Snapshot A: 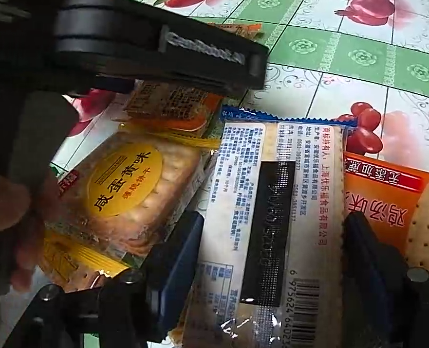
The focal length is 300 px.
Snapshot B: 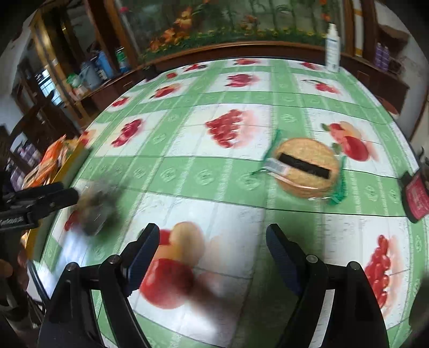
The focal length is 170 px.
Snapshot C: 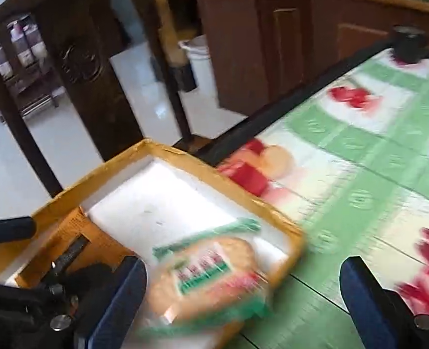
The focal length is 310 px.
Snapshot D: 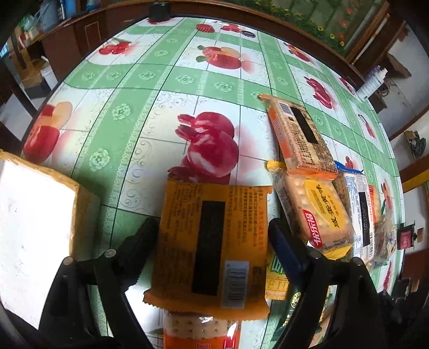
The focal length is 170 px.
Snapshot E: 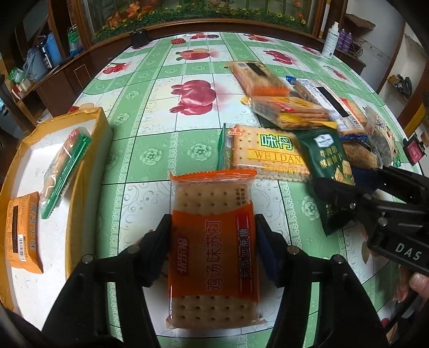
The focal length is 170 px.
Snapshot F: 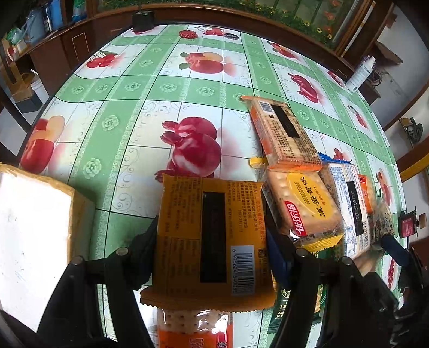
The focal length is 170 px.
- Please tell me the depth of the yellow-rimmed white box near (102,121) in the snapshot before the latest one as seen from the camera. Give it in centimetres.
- Roughly 13.5 cm.
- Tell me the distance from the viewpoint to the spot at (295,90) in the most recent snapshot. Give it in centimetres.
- Roughly 25.4 cm.
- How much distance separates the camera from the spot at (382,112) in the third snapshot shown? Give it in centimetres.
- Roughly 33.3 cm.
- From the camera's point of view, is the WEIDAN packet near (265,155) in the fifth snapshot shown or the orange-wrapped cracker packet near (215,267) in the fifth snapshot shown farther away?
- The WEIDAN packet.
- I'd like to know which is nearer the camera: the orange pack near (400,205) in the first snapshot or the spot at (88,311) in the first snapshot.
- The spot at (88,311) in the first snapshot.
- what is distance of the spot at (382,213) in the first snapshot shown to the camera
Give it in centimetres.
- Roughly 11.6 cm.
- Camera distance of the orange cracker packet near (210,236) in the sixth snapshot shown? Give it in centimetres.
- Roughly 9.1 cm.
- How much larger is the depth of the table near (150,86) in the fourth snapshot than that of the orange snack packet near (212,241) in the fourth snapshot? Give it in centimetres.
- Roughly 6.9 cm.
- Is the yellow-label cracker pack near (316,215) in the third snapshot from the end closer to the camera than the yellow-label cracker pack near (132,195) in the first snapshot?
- Yep.
